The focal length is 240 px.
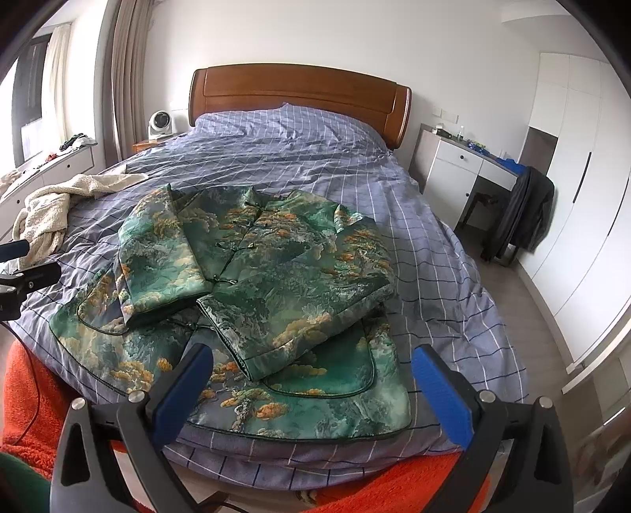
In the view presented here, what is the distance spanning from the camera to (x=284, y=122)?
54.56 inches

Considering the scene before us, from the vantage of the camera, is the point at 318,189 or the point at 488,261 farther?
the point at 488,261

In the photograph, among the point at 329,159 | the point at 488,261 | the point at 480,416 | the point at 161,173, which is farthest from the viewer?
the point at 488,261

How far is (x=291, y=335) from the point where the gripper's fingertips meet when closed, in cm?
15.9

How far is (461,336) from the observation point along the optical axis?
1.229 feet

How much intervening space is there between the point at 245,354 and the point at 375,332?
17.9 cm

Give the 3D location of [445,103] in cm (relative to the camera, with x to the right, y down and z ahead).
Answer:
(113.7, -142.9, 144.7)

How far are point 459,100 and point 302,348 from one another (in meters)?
2.31

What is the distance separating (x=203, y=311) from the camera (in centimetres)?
29.8

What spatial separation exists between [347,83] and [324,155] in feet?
3.01

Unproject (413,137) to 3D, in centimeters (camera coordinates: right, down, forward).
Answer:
(87.3, -114.9, 170.6)

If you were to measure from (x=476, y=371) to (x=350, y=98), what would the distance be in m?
1.90

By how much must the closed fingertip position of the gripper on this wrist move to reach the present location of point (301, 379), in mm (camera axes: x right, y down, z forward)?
(-12, 86, 131)

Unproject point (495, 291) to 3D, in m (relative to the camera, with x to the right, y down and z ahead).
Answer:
(1.297, 0.132, 1.349)

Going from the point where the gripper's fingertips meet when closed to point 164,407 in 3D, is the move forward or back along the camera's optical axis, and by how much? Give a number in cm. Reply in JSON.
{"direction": "back", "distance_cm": 6.4}

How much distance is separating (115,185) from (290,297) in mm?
786

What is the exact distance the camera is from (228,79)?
1423 mm

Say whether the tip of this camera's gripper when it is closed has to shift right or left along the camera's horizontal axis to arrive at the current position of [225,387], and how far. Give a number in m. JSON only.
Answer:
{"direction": "left", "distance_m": 0.097}

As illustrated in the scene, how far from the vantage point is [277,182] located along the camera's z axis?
2.542 feet

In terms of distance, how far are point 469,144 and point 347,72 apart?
1.20 meters

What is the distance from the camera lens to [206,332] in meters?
0.29

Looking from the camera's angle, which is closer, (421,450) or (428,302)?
(421,450)

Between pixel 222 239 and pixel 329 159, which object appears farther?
pixel 329 159

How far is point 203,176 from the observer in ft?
2.42

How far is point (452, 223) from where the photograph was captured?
5.552 ft

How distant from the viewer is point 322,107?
5.070ft

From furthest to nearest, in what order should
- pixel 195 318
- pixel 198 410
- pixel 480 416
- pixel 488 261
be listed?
pixel 488 261 > pixel 195 318 > pixel 198 410 > pixel 480 416
